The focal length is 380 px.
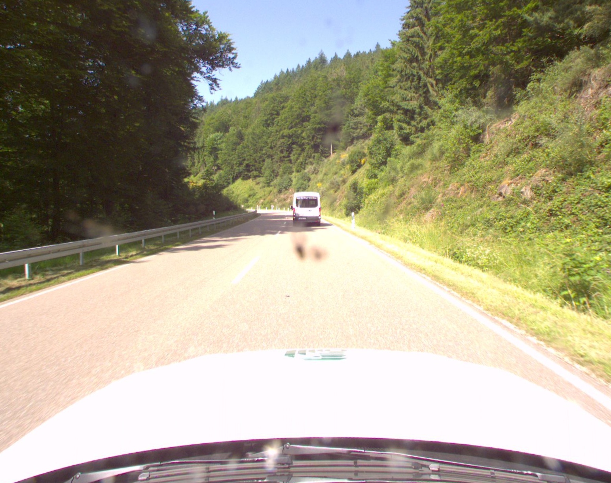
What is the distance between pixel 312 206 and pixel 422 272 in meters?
18.4

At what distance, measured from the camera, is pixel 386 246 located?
44.8ft

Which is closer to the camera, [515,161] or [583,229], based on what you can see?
[583,229]

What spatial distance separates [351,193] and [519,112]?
20.0 m

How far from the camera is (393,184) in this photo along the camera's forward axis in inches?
1268

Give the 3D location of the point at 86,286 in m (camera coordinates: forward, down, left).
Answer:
(7.95, 0.88, 4.41)

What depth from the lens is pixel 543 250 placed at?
7.89 meters

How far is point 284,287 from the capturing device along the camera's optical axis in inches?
295

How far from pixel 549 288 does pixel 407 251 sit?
16.1ft

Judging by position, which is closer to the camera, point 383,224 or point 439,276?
point 439,276

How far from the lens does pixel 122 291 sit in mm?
7303

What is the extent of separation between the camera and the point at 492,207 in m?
15.5

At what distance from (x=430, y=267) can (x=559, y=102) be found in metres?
14.1

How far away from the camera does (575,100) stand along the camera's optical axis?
1596cm

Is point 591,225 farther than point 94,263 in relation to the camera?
No

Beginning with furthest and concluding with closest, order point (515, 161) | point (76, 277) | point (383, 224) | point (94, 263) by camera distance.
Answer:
point (383, 224) → point (515, 161) → point (94, 263) → point (76, 277)

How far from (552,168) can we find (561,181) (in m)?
0.84

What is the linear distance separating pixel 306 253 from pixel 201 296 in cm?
606

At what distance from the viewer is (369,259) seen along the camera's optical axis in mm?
10729

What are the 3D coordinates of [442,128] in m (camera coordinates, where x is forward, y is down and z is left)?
(33.59, -10.04, -12.41)

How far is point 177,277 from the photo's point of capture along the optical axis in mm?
8723

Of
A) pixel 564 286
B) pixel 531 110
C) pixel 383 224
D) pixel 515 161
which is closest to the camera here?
pixel 564 286

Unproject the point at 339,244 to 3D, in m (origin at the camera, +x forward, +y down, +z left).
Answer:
(15.08, 0.08, -1.36)
